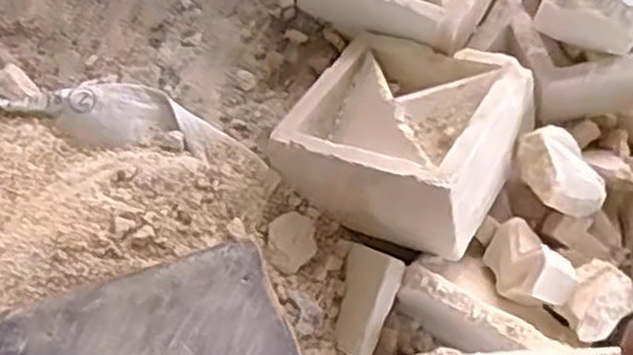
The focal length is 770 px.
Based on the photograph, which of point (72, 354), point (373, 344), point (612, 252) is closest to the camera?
point (72, 354)

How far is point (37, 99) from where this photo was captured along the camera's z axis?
2.621 feet

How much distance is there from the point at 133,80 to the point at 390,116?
0.908ft

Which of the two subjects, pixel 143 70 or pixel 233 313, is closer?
pixel 233 313

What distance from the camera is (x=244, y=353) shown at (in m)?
0.66

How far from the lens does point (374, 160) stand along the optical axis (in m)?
0.71

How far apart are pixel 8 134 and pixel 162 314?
0.27 metres

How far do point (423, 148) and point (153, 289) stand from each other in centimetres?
28.2

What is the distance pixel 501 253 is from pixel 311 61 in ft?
1.02

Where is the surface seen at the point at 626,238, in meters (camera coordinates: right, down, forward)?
(0.317, 0.062, 0.813)

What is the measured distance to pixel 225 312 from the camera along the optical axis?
0.68 m

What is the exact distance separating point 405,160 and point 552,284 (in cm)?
17.4

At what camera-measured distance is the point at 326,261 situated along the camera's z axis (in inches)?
29.87

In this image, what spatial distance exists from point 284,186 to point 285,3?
254 millimetres

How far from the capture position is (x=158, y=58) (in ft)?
2.79

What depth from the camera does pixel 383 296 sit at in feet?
2.33

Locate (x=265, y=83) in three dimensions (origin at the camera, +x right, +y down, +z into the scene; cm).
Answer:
(-5.8, -10.6, 86.2)

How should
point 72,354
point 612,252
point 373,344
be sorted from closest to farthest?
point 72,354 → point 373,344 → point 612,252

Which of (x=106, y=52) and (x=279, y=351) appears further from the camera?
(x=106, y=52)

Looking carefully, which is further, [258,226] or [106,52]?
[106,52]

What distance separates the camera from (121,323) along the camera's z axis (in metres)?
0.66

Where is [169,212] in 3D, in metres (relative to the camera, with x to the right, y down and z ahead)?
(-0.143, 0.034, 0.742)

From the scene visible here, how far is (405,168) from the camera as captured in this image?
2.275ft
